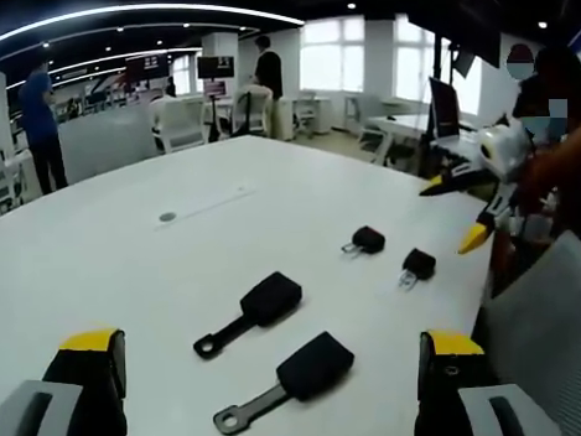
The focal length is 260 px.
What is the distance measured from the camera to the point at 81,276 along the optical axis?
0.353 m

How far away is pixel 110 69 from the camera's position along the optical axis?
470.3 cm

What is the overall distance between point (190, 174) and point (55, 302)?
599mm

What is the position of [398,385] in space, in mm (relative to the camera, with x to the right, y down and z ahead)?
(123, 186, 230)

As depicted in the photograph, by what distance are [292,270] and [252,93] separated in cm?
280.3

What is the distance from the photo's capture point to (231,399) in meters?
0.220

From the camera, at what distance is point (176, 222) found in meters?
0.534

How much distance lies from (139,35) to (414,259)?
7186mm

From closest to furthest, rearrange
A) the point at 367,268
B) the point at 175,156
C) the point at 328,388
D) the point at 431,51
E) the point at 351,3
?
the point at 328,388 < the point at 367,268 < the point at 175,156 < the point at 431,51 < the point at 351,3

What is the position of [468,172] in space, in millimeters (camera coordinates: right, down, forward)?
(280, -67, 336)

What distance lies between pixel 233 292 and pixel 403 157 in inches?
91.00

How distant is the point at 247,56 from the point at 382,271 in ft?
22.517

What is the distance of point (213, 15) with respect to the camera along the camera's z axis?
4297mm

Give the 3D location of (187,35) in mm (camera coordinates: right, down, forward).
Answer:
(-2561, -4699, 5145)

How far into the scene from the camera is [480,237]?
0.281 meters

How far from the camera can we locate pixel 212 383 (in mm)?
235

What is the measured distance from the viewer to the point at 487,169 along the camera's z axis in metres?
0.316

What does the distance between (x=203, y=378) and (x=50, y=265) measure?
0.422 meters

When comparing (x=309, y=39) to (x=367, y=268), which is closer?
(x=367, y=268)

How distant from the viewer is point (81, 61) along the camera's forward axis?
156.78 inches

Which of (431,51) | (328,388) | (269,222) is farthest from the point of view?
(431,51)

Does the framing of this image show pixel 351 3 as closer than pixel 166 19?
Yes
